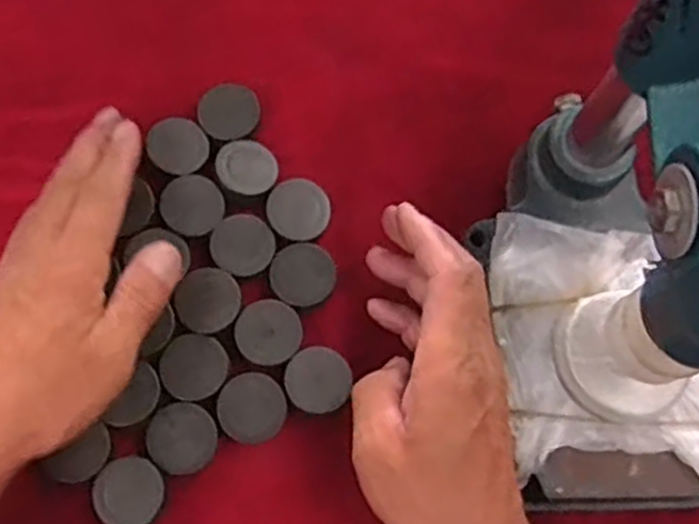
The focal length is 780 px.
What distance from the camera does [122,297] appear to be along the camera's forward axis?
0.340 metres

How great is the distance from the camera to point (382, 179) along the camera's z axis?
42.8 centimetres

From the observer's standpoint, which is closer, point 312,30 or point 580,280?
point 580,280

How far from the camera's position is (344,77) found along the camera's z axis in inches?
17.76

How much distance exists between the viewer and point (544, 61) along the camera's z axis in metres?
0.445

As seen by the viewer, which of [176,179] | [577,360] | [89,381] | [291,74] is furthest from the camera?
[291,74]

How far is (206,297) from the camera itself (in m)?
0.383

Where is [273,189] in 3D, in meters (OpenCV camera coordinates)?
(-0.039, -0.037, 0.403)

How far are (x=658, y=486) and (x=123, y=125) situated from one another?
308 millimetres

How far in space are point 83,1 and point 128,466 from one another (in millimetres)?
269

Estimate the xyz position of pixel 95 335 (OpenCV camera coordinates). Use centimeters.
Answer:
(-10.8, 3.1, 32.5)

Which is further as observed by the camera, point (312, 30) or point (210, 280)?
point (312, 30)

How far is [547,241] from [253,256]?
14.3 centimetres

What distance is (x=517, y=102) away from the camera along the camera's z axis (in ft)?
1.435

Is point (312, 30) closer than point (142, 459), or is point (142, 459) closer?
point (142, 459)

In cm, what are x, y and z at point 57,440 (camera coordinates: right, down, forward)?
(-12.2, 7.4, 31.6)

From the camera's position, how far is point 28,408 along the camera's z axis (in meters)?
0.310

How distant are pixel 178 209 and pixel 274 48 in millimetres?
121

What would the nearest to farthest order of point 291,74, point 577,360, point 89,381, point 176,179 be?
point 89,381 → point 577,360 → point 176,179 → point 291,74

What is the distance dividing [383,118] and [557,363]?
167 millimetres

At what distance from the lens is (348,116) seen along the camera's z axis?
0.442 m

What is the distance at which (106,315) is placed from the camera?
0.332 m

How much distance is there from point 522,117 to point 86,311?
252 mm
